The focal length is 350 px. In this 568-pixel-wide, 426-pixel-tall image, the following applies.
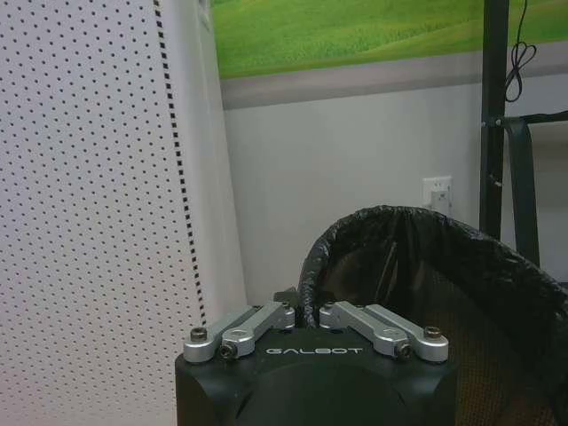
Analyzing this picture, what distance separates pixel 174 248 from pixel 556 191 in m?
1.113

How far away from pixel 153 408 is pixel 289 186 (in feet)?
2.221

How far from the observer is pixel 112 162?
0.524m

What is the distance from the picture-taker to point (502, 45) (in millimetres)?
845

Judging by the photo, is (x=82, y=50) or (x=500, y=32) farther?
(x=500, y=32)

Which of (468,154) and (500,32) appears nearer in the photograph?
(500,32)

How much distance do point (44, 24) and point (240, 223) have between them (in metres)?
0.703

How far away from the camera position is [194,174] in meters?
0.544

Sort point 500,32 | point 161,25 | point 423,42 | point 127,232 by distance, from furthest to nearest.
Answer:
point 423,42 → point 500,32 → point 127,232 → point 161,25

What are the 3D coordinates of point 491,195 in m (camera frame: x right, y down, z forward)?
(0.547, -0.063, 0.921)

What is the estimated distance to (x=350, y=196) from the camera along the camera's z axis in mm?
1070

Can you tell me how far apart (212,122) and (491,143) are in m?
0.710

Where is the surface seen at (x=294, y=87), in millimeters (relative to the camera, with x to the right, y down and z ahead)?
(26, -381, 1006)

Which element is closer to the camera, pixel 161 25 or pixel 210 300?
pixel 161 25

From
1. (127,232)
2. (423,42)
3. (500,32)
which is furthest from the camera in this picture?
(423,42)

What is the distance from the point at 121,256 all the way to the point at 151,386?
9.38 inches

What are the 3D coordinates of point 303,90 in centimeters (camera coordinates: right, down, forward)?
(5.4, -37.3, 100.6)

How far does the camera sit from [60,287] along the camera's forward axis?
1.870 ft

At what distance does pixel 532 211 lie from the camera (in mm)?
782

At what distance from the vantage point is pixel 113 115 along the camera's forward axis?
20.07 inches

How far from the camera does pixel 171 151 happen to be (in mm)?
520

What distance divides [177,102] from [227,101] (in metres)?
0.531

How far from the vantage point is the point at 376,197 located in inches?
42.00
